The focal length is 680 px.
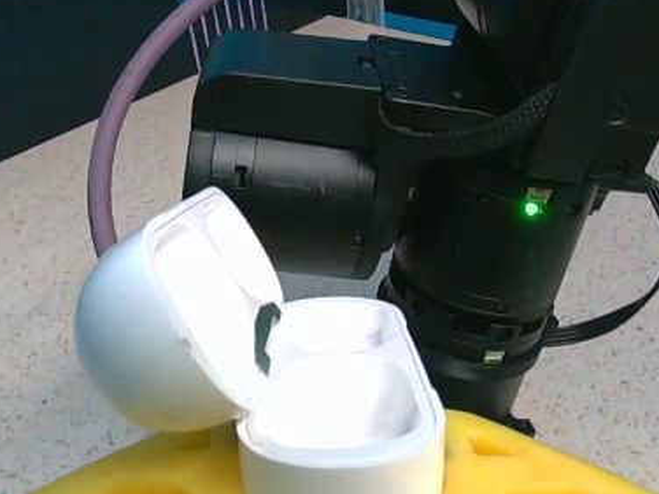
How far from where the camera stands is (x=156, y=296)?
6.1 centimetres

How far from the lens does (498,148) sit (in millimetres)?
179

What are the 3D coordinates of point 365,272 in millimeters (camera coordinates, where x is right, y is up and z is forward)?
(11, -7, 203)

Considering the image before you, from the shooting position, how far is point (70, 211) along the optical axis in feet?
1.846

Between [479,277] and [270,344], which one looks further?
[479,277]

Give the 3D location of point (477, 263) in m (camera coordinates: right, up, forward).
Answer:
(0.044, -0.005, 0.202)

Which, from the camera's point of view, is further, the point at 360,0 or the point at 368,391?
the point at 360,0

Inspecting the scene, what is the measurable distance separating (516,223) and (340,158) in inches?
2.09

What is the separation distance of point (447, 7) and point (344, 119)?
2.446 ft

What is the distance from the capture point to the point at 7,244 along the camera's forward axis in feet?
1.747

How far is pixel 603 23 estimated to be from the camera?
14.3cm

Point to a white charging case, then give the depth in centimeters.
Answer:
(340, 482), 6.1 centimeters

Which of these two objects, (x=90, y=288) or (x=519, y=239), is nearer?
(x=90, y=288)

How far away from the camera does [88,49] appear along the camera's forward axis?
0.670m

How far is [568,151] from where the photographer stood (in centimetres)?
16.5

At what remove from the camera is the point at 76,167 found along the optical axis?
2.041 ft

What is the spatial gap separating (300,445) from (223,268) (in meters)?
0.026

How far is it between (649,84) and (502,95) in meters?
0.043
